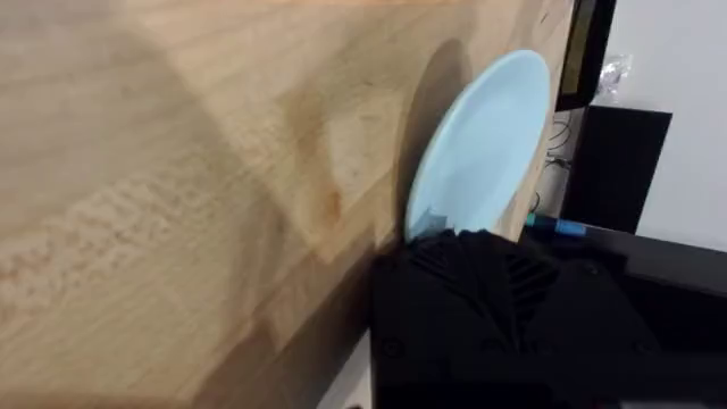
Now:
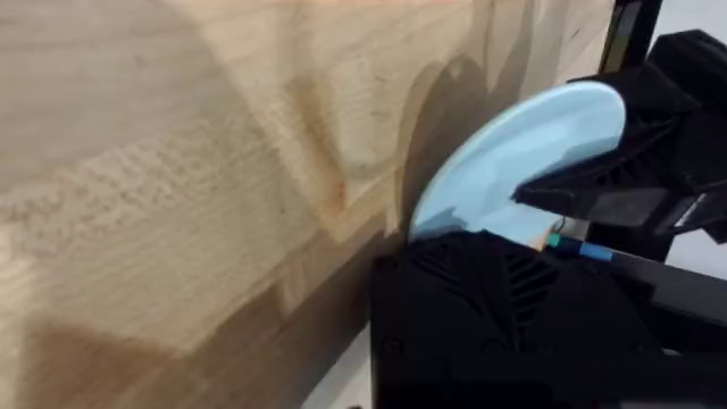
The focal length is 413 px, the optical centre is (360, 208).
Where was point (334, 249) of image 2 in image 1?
[332, 260]
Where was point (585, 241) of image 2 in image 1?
[560, 218]
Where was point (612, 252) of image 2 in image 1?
[586, 227]
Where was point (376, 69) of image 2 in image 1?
[363, 73]
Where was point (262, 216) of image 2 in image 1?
[261, 237]
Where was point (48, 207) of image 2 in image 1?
[37, 259]
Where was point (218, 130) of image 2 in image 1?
[211, 154]
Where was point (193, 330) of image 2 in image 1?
[199, 364]
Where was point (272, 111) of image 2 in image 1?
[264, 128]
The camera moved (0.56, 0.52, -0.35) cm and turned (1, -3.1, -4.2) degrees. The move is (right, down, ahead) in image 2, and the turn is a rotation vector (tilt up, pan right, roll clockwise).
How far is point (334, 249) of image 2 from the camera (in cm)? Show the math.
In image 1: (332, 260)
Lens distortion: small
With the camera's turn undone = (332, 260) rotated by (-1, 3.1, 4.2) degrees = (350, 266)
Parallax in y = 266 - 249 = 17 px
Pixels from centre = 266 - 208 = 58 px
Depth = (focal length · move down - pixels from centre · move ahead) / parallax = (413 · 0.52 - 58 · (-0.35)) / 17 = (214.76 - (-20.3)) / 17 = 235.06 / 17 = 13.8 cm
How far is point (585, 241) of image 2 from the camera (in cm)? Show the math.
In image 1: (560, 218)
Lens distortion: small
With the camera's turn undone = (560, 218) rotated by (-1, 3.1, 4.2) degrees = (587, 241)
Parallax in x = 587 - 585 = 2 px, too small to triangulate
Depth ≈ 216.9 cm
